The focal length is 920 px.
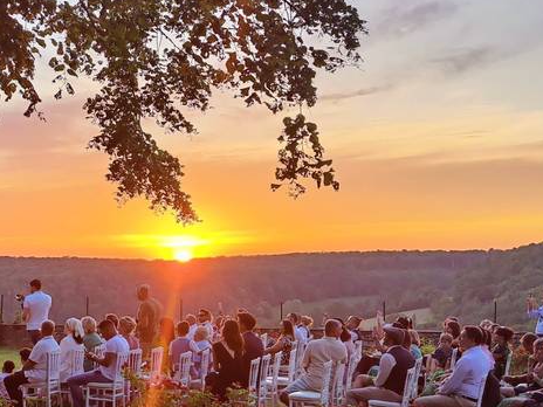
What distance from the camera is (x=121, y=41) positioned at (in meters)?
8.19

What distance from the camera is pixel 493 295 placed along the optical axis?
152 ft

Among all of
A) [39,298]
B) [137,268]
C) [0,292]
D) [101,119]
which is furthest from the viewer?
[137,268]

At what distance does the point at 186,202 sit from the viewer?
10.0 meters

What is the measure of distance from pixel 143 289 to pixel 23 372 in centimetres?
378

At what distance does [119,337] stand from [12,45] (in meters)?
5.81

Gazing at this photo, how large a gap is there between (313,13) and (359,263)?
152 feet

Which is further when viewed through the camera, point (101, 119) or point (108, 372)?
point (108, 372)

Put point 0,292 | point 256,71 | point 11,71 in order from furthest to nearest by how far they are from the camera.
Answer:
point 0,292
point 11,71
point 256,71

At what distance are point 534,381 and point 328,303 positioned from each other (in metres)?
34.1

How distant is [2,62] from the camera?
7594mm

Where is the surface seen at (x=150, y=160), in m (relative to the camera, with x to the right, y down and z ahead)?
(-1.25, -0.44, 9.48)

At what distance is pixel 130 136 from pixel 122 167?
38 centimetres

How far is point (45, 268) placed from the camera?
54785mm

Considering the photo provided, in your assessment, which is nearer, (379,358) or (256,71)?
(256,71)

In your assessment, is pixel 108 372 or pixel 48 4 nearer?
pixel 48 4

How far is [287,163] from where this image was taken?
650cm

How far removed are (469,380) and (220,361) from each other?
3395 millimetres

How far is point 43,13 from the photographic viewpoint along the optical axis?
816cm

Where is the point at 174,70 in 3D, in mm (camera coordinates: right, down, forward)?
(-929, -1268, 8909)

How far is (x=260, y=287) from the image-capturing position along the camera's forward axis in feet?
160

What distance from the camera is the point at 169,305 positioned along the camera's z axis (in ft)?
109

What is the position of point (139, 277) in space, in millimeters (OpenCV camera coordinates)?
(-7570, 4269, 52531)
